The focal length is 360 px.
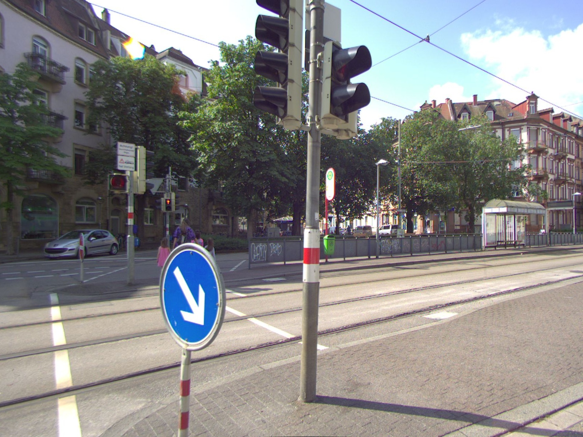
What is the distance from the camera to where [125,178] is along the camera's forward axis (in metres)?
30.4

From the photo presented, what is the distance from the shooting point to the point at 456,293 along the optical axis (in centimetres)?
730

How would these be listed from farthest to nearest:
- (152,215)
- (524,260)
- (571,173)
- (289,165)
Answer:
1. (571,173)
2. (152,215)
3. (289,165)
4. (524,260)

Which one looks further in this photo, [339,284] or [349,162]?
[349,162]

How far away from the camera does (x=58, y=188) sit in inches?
1059

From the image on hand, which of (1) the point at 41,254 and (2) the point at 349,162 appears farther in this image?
(2) the point at 349,162

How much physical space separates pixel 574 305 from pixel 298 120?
574 cm

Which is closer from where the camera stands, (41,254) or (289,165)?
(41,254)

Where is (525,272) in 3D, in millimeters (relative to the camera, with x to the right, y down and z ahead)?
(7240, 1597, 10704)

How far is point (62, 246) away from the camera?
18.0 meters

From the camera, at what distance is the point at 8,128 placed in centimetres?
1822

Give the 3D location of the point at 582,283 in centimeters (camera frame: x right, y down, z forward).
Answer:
(648, 139, 765)

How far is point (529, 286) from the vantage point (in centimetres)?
814

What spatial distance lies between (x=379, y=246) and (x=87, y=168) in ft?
71.4

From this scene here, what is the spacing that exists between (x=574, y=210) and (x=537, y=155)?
1708 centimetres

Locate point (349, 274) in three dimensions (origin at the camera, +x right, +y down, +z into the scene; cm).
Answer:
(171, 156, 1040)

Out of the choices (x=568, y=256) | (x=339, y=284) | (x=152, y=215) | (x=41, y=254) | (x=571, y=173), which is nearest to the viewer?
(x=339, y=284)

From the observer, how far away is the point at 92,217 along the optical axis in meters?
30.1

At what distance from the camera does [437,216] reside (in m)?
52.1

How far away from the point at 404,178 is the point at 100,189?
2643cm

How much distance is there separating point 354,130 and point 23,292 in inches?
320

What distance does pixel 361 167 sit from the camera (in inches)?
1114

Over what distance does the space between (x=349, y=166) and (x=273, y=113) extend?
24.0 meters
